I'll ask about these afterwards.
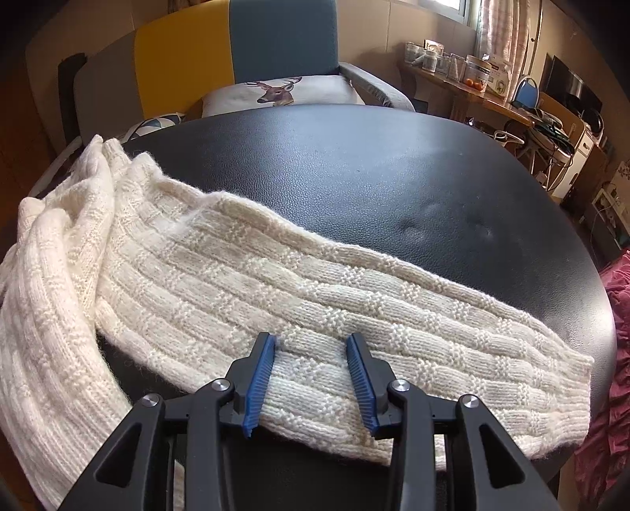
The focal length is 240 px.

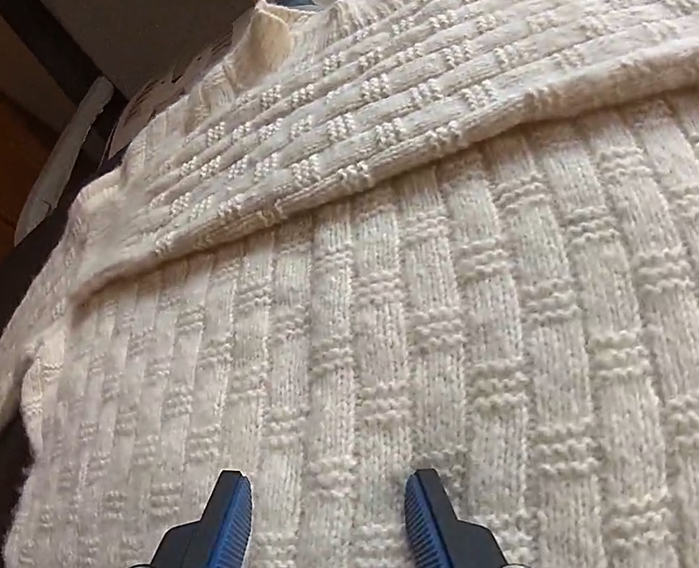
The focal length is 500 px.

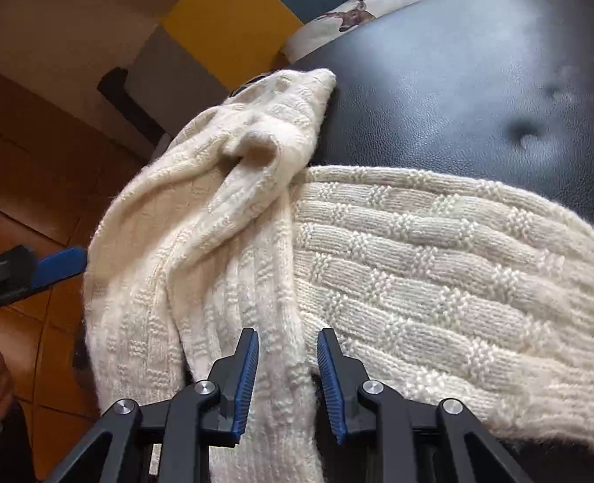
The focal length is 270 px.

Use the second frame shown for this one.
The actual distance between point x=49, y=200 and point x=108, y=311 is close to 661 millimeters.
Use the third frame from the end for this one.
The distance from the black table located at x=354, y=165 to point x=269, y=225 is 130 millimeters.
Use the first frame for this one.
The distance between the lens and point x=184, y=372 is 114 millimeters.
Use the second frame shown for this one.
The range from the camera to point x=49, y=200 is 755 millimeters.
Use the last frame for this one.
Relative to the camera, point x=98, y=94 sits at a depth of 1012 millimeters.
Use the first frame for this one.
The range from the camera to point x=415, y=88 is 876 millimeters.
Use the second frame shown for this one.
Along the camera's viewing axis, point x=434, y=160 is 174 millimeters out.
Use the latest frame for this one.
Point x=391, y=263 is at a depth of 125 millimeters.
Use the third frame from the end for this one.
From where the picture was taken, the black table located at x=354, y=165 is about 232 millimeters away.
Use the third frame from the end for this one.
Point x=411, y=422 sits 61 millimeters from the camera.
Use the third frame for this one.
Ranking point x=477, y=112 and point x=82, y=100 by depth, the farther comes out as point x=82, y=100.
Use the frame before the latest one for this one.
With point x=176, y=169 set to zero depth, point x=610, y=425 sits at -178 millimeters.
